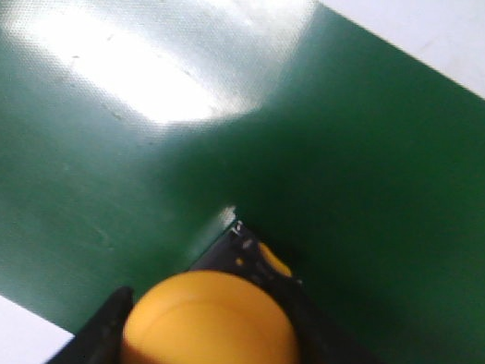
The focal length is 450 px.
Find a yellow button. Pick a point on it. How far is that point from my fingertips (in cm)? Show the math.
Where the fingertips would meet: pixel (208, 319), depth ≈ 11.7 cm
Yellow button: pixel (210, 357), depth ≈ 8.6 cm
Forward = object depth - fingertip depth = 8.6 - 11.7 = -3.1 cm
Right of the fingertips ≈ 0.0 cm
Down from the fingertips ≈ -0.2 cm
Total distance = √(forward² + right² + down²) = √((-3.1)² + 0.0² + (-0.2)²) = 3.1 cm
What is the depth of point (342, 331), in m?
0.090
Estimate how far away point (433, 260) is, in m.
0.168
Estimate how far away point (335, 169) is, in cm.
16.5
